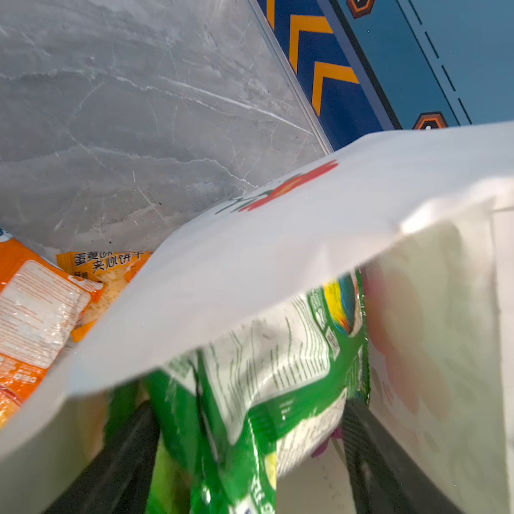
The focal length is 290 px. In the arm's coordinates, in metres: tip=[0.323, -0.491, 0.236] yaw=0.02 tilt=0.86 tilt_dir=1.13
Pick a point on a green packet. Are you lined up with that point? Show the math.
Green packet: pixel (249, 398)
Going straight down, the gripper lands at: (243, 415)
Error right in the picture: about 0.004 m
Error up in the picture: about 0.004 m
Picture right, in the arm's axes = (cos(yaw), sin(yaw)) = (cos(0.02), sin(0.02)) = (1.000, 0.020)
Picture up, in the arm's axes = (-sin(yaw), cos(yaw)) = (-0.020, 1.000)
Move = error right * picture right + error up * picture up = 0.004 * (1.000, 0.020) + 0.004 * (-0.020, 1.000) = (0.004, 0.004) m
Target = tip + move = (0.323, -0.491) + (0.004, 0.004) = (0.327, -0.487) m
Length of the move = sqrt(0.004^2 + 0.004^2) = 0.006 m
Lined up (within 0.02 m)? 0.006 < 0.02, so yes
